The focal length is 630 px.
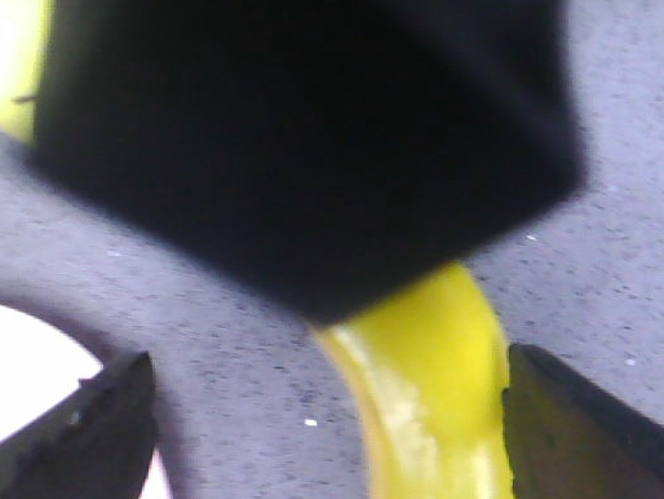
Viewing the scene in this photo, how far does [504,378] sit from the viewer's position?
125 millimetres

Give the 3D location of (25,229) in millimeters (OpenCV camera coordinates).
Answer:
(-133, -9, 276)

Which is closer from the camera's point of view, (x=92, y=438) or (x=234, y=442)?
(x=92, y=438)

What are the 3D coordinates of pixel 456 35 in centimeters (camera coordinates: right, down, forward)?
(2.1, -3.5, 10.6)

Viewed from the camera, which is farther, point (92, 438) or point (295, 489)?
point (295, 489)

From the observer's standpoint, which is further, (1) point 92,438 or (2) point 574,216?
(2) point 574,216

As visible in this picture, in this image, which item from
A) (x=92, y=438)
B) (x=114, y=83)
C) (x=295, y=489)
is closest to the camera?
(x=92, y=438)

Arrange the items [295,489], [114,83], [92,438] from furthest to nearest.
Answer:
[295,489] → [114,83] → [92,438]

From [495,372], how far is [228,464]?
0.16 metres

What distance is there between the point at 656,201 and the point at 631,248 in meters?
0.02

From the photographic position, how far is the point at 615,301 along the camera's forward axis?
25.1cm

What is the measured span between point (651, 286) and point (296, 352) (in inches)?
5.56

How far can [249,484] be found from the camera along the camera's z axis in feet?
0.81

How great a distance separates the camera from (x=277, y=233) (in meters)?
0.11

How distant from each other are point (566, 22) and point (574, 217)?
8.6cm

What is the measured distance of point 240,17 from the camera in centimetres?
10.3

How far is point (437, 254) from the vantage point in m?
0.11

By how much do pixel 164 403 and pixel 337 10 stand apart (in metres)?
0.20

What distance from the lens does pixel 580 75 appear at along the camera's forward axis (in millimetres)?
272

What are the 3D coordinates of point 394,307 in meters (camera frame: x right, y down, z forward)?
(0.012, 0.011, 0.122)

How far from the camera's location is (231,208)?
113 mm

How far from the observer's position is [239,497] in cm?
24.8

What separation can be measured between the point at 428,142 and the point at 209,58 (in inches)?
1.53
